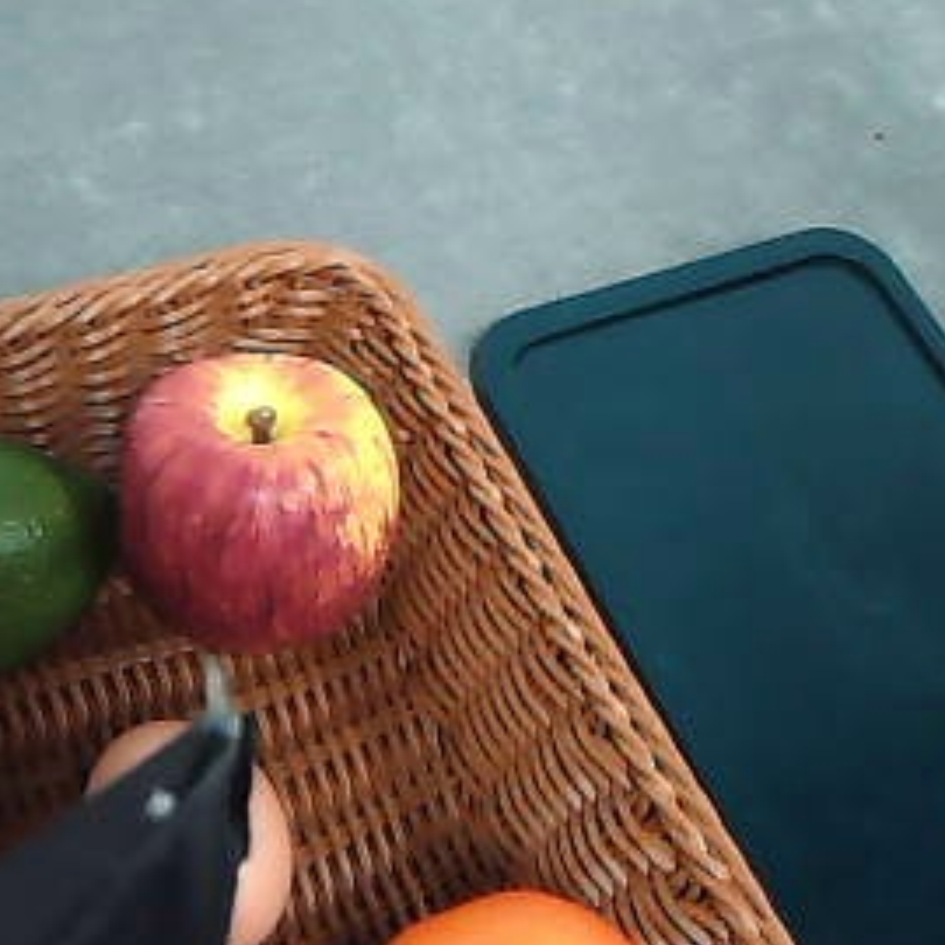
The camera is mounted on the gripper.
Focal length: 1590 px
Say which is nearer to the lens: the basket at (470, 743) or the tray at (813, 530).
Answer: basket
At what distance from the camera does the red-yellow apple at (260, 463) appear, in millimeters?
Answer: 384
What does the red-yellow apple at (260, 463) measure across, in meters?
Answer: 0.067
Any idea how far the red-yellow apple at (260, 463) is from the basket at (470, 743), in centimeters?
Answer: 9.6
